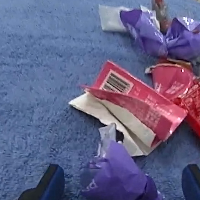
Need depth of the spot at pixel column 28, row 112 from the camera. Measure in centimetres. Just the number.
16.0

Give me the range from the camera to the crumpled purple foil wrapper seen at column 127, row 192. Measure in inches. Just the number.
4.0

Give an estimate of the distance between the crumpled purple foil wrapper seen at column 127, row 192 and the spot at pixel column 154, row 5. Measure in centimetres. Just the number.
22.9

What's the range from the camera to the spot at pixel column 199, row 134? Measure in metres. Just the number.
0.162

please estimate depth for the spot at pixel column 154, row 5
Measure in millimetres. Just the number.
256

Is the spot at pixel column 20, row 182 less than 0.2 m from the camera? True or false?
True.

